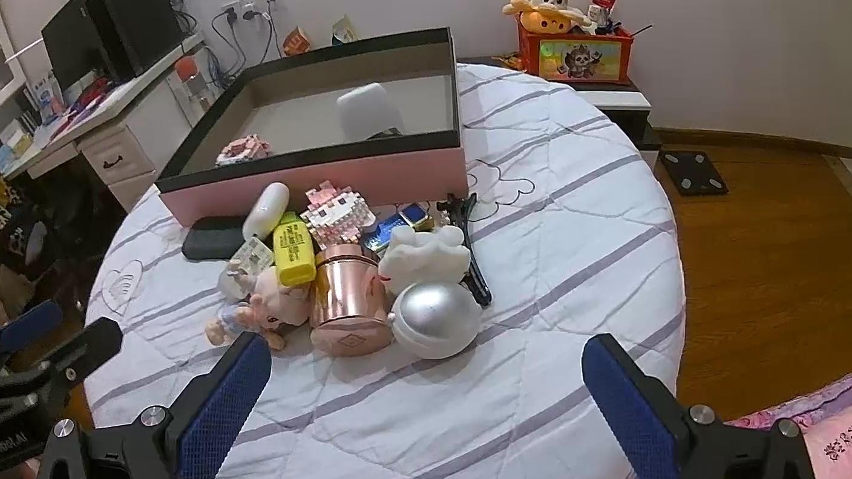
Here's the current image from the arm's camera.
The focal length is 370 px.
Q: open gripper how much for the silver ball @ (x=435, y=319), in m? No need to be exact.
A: 0.05 m.
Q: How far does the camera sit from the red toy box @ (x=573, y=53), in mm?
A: 915 mm.
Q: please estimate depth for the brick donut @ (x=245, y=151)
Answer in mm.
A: 341 mm.
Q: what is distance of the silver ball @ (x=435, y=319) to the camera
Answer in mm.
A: 182 mm.
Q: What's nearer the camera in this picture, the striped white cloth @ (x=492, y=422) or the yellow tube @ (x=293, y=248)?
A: The striped white cloth.
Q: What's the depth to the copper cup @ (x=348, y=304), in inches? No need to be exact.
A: 8 in.
